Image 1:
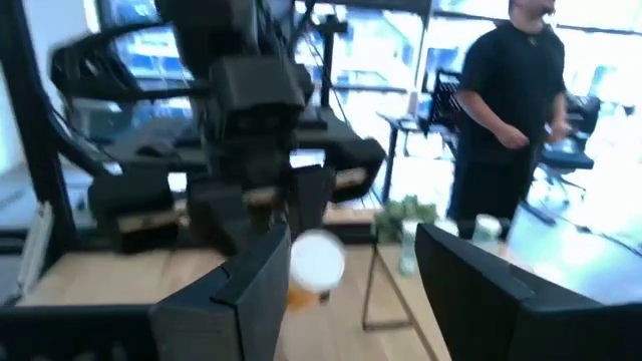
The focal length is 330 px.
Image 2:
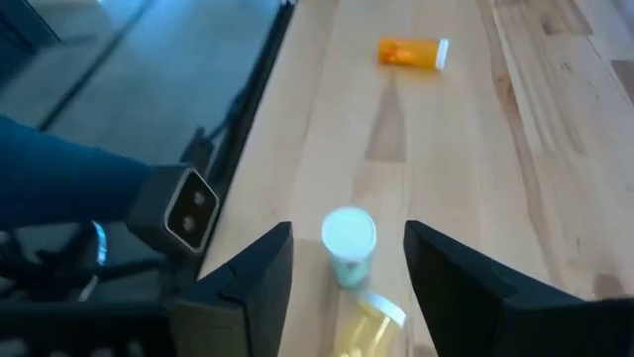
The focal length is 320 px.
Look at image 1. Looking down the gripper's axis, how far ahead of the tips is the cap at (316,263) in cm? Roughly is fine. 3
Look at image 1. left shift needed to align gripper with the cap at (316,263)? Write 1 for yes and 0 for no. 1
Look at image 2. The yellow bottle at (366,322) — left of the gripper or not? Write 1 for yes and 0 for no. 0
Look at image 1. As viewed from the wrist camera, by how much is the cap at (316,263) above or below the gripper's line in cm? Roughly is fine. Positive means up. -3
